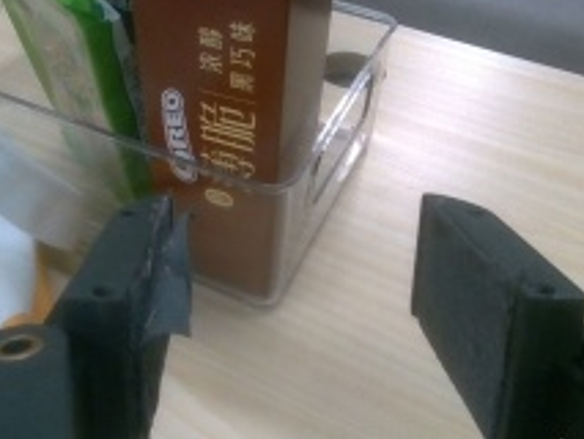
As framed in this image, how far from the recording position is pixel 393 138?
0.377 m

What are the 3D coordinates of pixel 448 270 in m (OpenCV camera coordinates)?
(0.023, 0.008, 0.093)

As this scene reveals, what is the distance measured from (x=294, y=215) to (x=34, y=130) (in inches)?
4.67

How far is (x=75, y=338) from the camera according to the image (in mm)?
68

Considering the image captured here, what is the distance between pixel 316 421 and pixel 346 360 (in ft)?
0.104

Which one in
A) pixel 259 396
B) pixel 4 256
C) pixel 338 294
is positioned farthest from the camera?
pixel 338 294

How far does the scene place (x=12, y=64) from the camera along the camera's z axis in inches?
15.78

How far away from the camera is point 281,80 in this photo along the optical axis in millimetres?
190

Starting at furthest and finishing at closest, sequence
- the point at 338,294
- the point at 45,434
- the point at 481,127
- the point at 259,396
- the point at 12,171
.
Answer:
the point at 481,127
the point at 338,294
the point at 259,396
the point at 12,171
the point at 45,434

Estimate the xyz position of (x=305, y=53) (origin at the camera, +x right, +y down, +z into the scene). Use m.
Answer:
(0.004, -0.057, 0.205)

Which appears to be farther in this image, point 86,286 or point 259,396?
point 259,396

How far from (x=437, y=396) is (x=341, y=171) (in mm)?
129

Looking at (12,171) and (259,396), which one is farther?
(259,396)

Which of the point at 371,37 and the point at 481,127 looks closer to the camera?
the point at 371,37

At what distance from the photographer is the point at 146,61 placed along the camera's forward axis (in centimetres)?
20.3

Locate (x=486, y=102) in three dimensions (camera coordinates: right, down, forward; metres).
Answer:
(0.130, -0.079, 0.412)

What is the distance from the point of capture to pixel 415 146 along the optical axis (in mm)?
372

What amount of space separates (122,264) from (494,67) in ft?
1.385

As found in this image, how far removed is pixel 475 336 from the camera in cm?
8.4

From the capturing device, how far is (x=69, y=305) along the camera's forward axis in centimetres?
6.8

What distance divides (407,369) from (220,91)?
0.476 ft

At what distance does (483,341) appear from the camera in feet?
0.269

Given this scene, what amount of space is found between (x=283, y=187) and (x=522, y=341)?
15.2 cm
